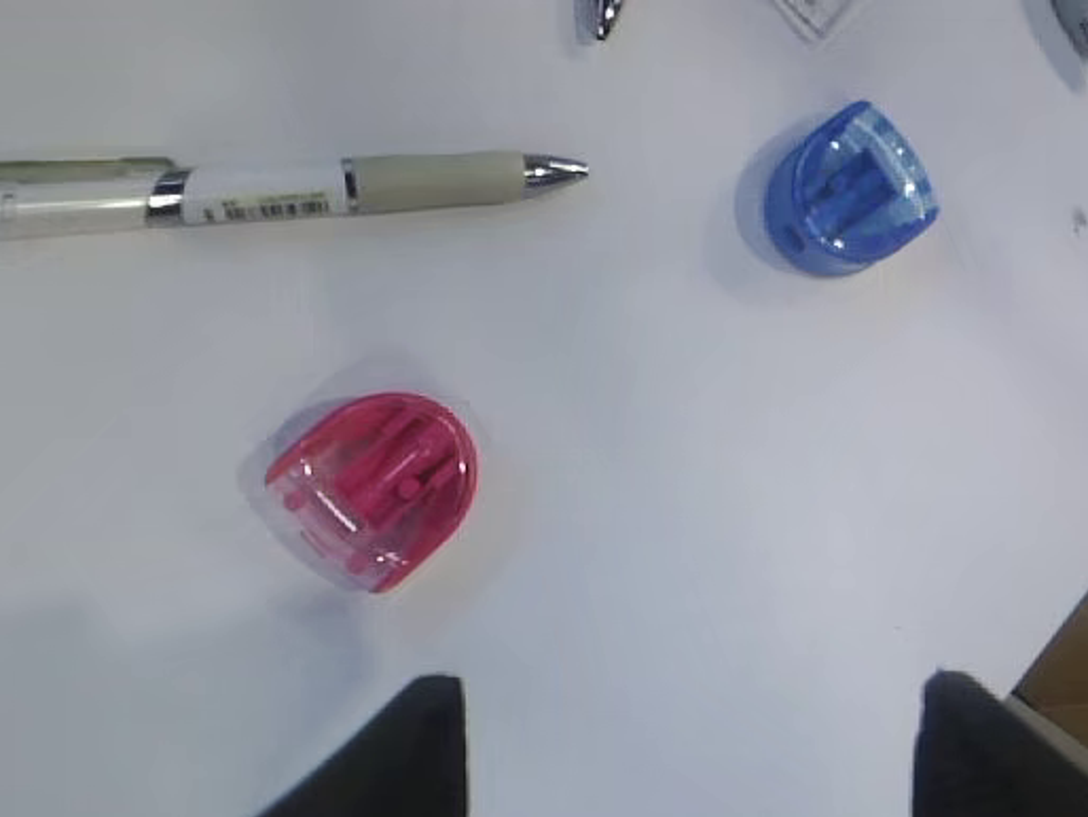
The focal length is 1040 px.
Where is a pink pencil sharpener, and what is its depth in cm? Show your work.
Position in the image: (373, 487)
Edges: (324, 420), (434, 548)
Span in pixels = sqrt((434 - 324)^2 + (548 - 420)^2) = 169 px
True span: about 3.6 cm
Distance from the camera = focal length * true span / span in pixels = 1040 * 3.6 / 169 = 22.2 cm
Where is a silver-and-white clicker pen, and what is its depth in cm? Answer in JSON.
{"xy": [45, 200], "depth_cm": 21.2}
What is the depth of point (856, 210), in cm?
25.7
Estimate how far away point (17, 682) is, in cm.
21.4
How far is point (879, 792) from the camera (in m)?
0.27
